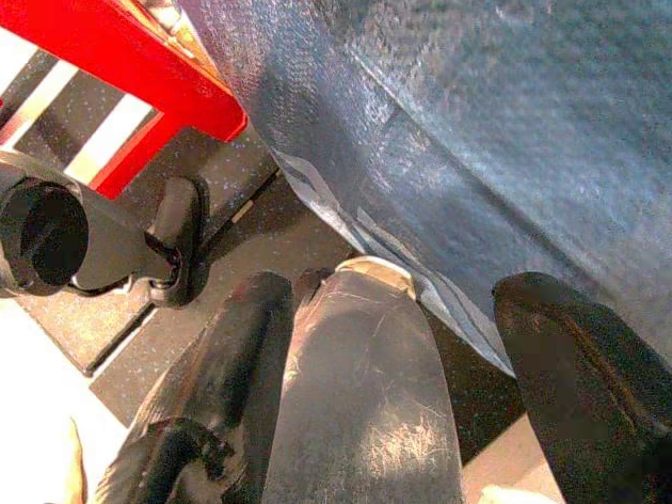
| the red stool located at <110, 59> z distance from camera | 13.9 inches |
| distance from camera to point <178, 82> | 17.6 inches |
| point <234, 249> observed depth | 25.7 inches |
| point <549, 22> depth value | 3.1 inches |
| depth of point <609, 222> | 4.0 inches |
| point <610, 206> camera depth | 3.9 inches |
